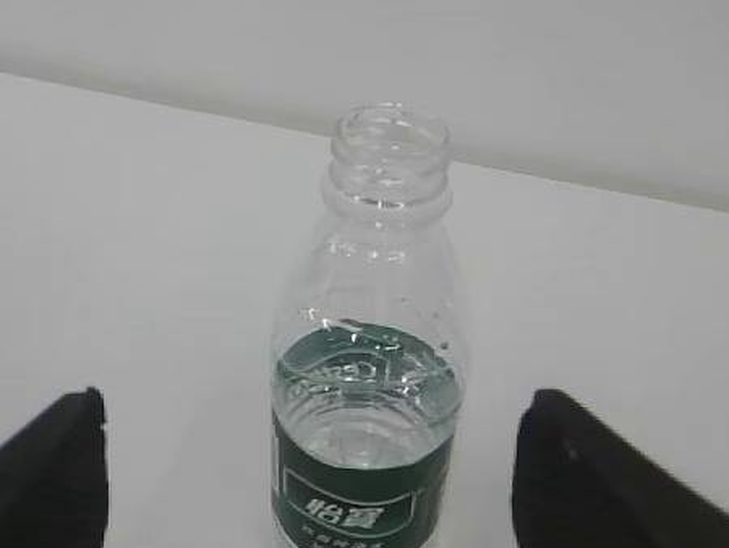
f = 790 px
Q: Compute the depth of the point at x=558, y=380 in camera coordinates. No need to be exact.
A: 0.38 m
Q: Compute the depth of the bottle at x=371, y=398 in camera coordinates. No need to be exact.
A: 0.23 m
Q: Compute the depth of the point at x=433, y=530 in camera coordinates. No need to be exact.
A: 0.28 m
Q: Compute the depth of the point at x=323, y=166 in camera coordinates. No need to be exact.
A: 0.51 m
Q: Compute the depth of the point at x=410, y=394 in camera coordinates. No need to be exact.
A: 0.23 m
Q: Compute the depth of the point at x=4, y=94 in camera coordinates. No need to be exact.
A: 0.55 m
